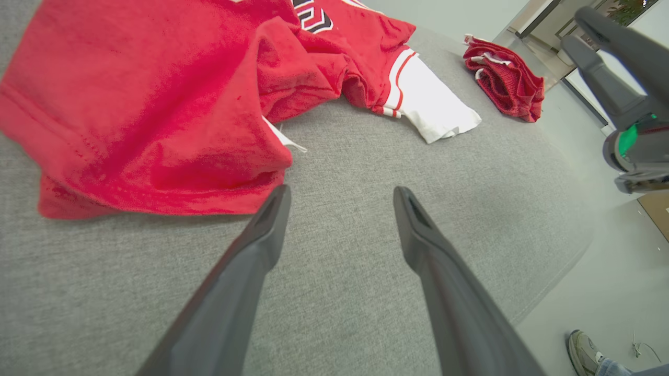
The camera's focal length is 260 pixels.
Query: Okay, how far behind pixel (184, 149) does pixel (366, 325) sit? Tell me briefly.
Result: Pixel (366, 325) is farther by 0.9 inches.
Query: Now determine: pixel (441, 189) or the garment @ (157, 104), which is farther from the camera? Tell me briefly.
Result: The farther one is pixel (441, 189).
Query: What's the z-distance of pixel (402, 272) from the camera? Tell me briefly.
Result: Its depth is about 6.7 inches.
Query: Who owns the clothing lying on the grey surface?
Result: Can't tell from the photo
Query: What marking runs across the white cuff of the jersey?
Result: Red stripes
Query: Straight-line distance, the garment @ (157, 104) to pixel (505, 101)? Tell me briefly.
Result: My estimate is 17.6 inches.
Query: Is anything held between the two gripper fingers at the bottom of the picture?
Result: No, nothing
